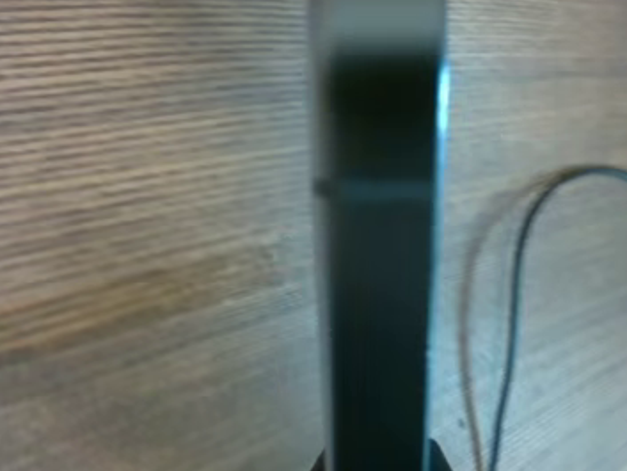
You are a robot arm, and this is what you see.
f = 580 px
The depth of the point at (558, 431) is 12.4 inches.
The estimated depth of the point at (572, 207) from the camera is 10.6 inches.
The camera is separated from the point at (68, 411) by 6.5 inches.
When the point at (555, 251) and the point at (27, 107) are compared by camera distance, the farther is the point at (555, 251).
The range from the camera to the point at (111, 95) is 6.0 inches.
